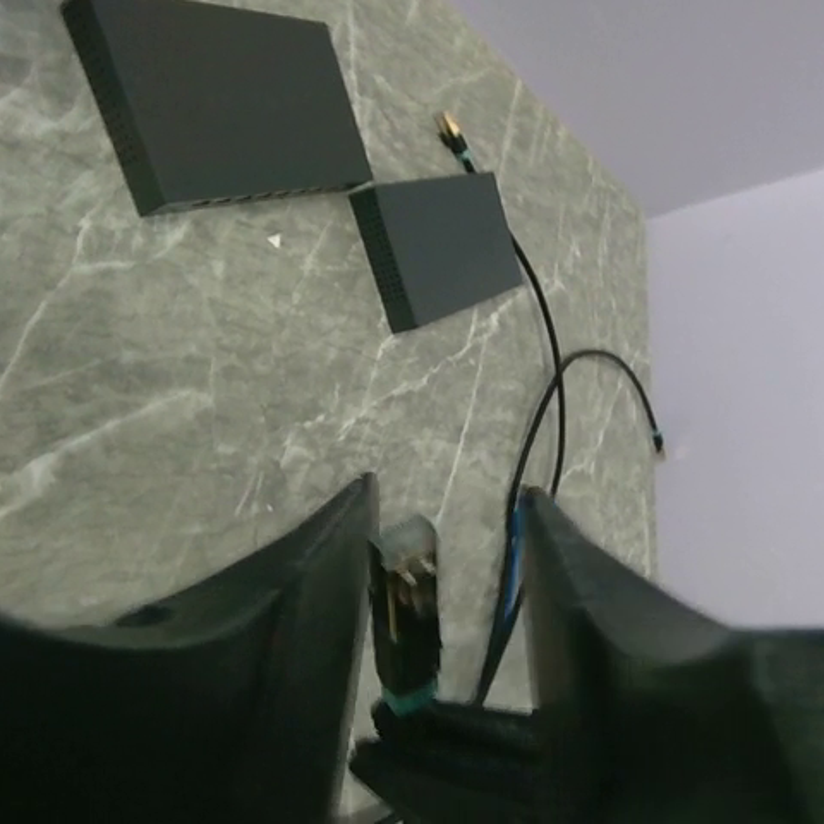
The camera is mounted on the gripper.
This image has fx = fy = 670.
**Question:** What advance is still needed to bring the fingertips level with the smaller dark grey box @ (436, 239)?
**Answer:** 332 millimetres

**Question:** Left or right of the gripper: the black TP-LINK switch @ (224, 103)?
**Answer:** Left

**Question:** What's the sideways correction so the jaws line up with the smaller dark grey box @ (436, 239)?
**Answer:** 26 millimetres to the left

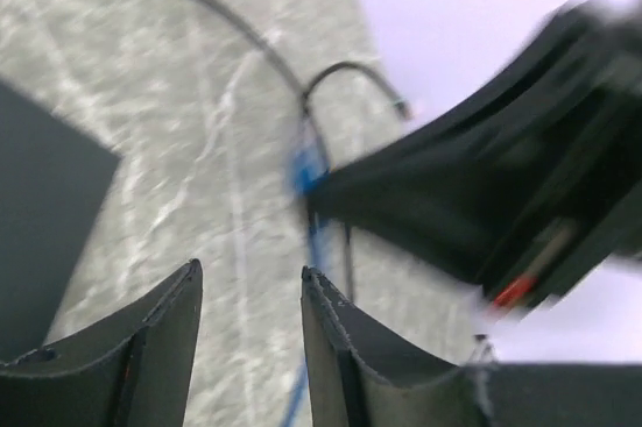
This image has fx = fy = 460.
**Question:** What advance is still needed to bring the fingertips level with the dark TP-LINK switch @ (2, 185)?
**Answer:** 88 millimetres

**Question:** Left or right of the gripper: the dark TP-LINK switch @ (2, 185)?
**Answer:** Left

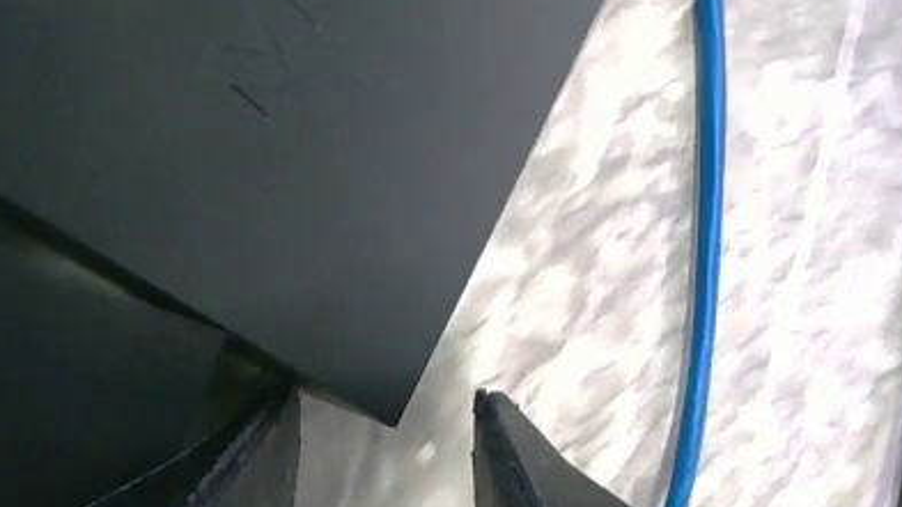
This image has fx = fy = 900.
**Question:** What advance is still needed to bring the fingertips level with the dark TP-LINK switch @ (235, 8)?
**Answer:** 14 millimetres

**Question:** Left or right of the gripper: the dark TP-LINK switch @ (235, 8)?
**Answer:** Left

